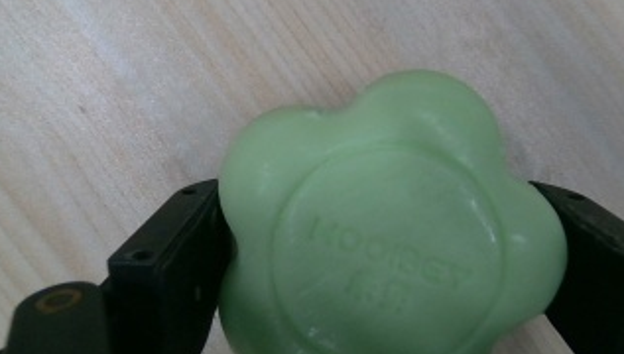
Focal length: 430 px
the green soap at [388, 240] depth value:
6.2 centimetres.
point [148, 201] z-depth:
10.8 centimetres.
distance from the green soap at [388, 240] to point [278, 28]:
6.3 centimetres.
